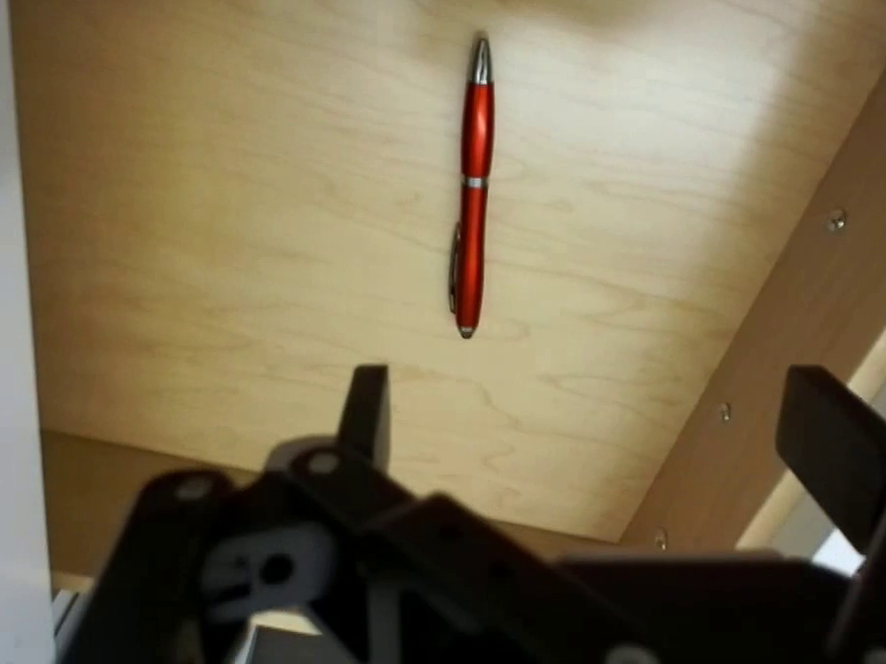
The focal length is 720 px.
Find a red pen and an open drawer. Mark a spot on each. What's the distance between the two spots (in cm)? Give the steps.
Red pen: at (474, 190), depth ≈ 30.8 cm
Open drawer: at (233, 199), depth ≈ 32.3 cm
Difference in the image plane ≈ 10.7 cm
Depth difference = 32.3 - 30.8 = 1.5 cm
Total distance = sqrt(difference in the image plane^2 + depth difference^2) = sqrt(10.7^2 + 1.5^2) = 10.8 cm
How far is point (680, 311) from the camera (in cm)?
34.9
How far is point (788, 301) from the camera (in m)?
0.32
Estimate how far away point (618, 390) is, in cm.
37.5
